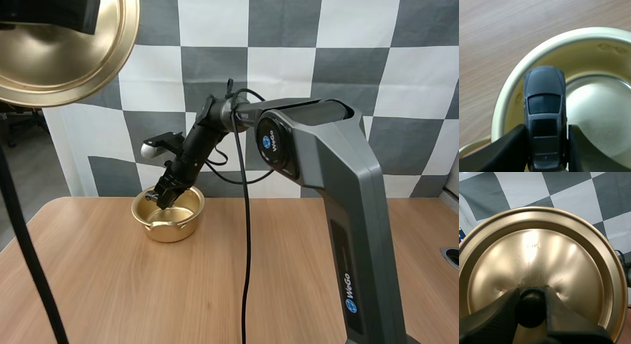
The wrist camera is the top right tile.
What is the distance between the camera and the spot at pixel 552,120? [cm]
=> ~10.4 cm
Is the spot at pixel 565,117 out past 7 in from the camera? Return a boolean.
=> False
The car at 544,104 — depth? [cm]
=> ~10.6 cm
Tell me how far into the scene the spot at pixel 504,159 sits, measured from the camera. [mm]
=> ~80 mm
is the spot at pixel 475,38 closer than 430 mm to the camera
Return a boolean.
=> True
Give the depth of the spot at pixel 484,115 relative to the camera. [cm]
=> ~24.1 cm
